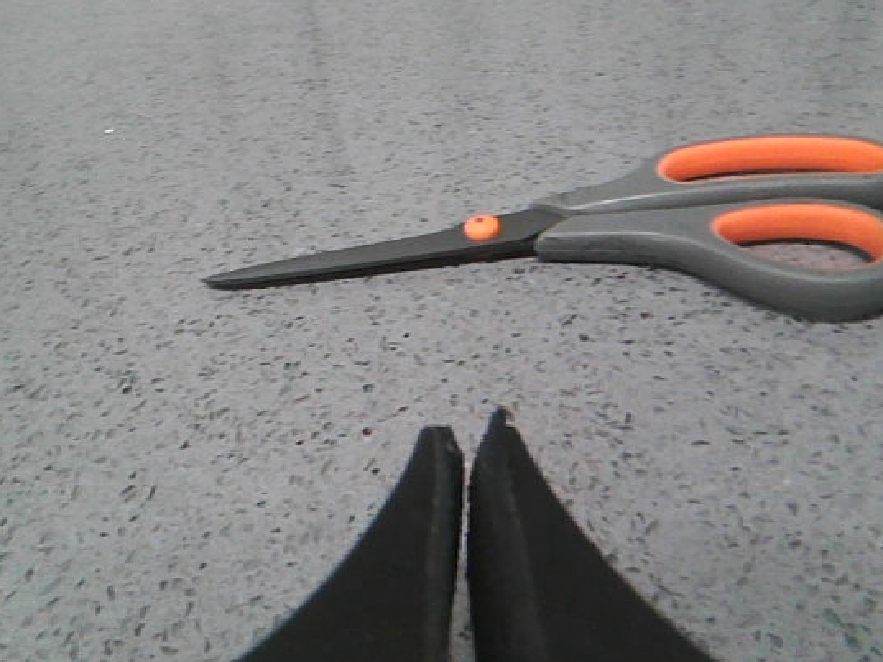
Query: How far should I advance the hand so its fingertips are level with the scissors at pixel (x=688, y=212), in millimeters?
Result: Around 112 mm
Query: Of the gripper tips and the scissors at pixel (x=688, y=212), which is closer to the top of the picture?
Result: The scissors at pixel (x=688, y=212)
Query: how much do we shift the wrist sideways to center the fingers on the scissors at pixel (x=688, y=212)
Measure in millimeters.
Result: Right 62 mm
